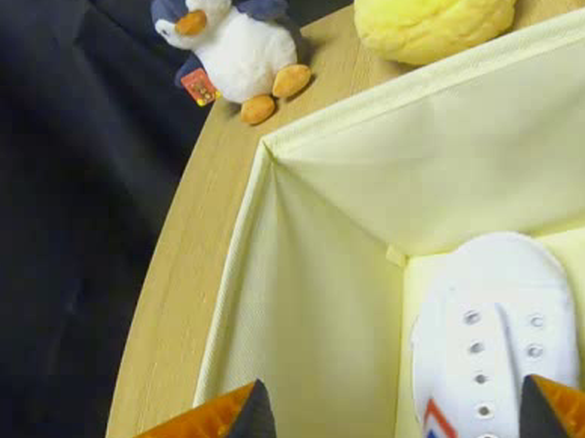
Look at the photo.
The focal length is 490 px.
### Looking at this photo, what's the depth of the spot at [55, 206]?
Estimated at 0.861m.

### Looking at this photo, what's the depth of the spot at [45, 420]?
Estimated at 0.750m.

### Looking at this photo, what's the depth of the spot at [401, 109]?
Estimated at 0.208m.

